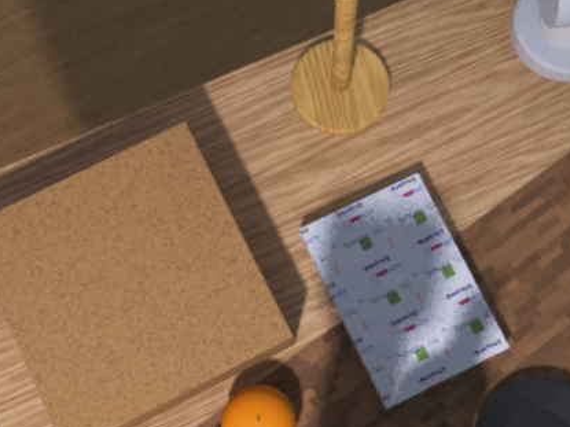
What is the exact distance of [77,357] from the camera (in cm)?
109.9

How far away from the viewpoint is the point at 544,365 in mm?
1171

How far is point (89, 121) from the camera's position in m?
2.176

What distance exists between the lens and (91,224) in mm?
1127

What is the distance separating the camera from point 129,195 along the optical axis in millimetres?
1133

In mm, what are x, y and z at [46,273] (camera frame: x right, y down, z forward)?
(-242, 61, 1117)

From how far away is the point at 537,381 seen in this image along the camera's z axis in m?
1.146

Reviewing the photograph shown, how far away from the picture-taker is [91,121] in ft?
7.138

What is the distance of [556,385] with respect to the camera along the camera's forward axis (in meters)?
1.146

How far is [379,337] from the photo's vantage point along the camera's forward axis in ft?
3.796
